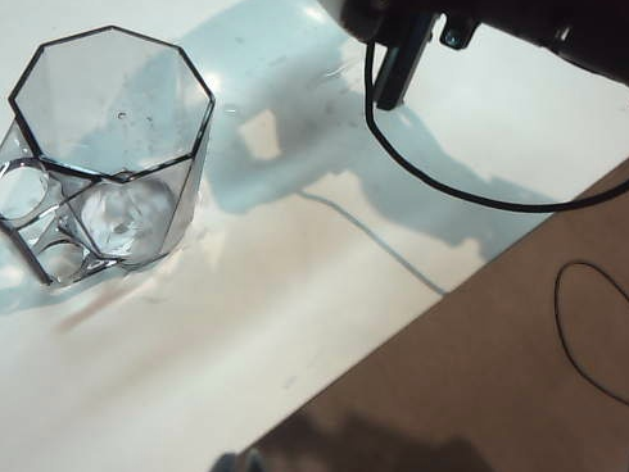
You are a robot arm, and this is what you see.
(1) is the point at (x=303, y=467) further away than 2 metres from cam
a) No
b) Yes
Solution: a
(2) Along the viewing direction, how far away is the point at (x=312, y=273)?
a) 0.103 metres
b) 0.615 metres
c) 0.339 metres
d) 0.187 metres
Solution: c
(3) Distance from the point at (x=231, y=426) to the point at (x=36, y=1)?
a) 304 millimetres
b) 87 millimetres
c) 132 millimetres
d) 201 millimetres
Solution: a
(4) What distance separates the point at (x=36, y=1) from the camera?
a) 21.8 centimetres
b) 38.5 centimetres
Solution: b
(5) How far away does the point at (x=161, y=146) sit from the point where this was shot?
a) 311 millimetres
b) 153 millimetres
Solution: a
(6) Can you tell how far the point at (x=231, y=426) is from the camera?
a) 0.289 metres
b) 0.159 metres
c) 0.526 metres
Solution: a
